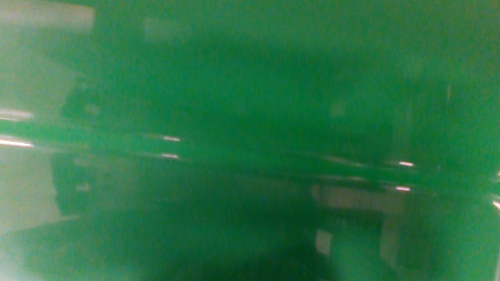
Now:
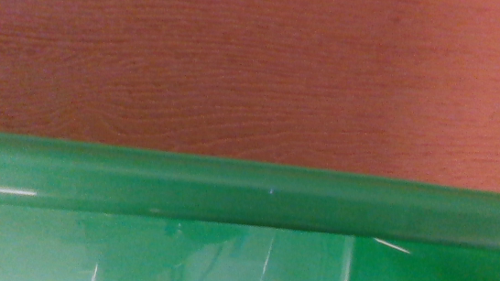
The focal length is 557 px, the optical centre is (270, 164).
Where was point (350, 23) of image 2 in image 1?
out of view
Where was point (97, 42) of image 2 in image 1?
out of view
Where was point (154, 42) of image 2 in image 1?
out of view
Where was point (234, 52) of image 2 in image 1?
out of view
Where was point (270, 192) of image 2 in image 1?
moved
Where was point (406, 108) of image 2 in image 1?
out of view
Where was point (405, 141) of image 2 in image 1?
out of view
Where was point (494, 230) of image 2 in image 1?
out of view
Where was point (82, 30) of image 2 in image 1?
out of view
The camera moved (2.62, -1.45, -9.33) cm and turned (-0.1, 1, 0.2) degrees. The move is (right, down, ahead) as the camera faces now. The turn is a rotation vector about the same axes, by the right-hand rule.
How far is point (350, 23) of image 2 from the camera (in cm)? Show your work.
Match in image 1: out of view, so can't triangulate
Estimated depth ≈ 23.9 cm
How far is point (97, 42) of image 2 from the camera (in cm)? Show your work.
Match in image 1: out of view, so can't triangulate
Estimated depth ≈ 22.5 cm
